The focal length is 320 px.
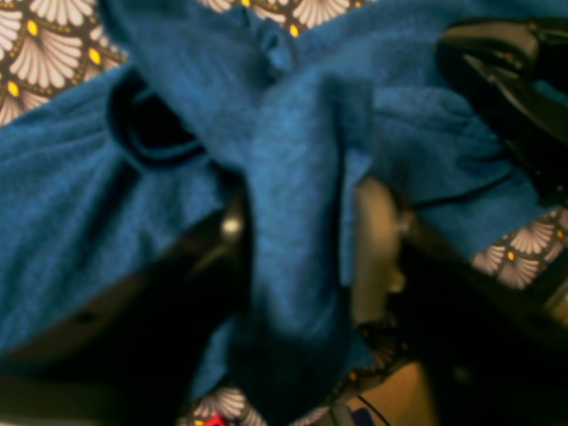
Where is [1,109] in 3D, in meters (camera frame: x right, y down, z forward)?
(-0.124, -0.046, 0.152)

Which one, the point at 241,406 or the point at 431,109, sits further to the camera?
the point at 241,406

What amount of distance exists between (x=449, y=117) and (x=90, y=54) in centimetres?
16.4

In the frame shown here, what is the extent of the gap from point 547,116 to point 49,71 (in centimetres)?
21.7

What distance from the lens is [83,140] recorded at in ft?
0.45

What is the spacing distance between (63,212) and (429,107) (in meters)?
0.16

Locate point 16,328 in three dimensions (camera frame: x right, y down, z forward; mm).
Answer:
(-110, 48, 141)

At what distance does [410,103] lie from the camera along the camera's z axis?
0.458 ft

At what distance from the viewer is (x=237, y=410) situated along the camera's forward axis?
0.628ft

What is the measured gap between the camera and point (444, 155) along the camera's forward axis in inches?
5.66

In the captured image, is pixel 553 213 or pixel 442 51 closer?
pixel 442 51

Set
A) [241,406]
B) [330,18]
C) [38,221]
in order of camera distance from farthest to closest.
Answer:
[241,406] → [330,18] → [38,221]

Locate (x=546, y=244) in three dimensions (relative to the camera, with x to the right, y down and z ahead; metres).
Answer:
(0.181, 0.022, 0.204)

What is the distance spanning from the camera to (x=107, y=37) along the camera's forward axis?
0.493 ft

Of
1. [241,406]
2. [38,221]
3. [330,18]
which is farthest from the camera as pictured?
[241,406]

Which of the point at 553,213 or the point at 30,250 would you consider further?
the point at 553,213

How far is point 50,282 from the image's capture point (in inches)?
5.49

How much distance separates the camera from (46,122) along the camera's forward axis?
15.1 cm

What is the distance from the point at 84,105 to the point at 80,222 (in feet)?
0.17

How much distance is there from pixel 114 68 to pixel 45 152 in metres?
0.05

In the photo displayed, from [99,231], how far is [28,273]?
31 millimetres

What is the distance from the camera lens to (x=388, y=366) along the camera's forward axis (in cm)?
18.7

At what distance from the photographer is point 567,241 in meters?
0.20
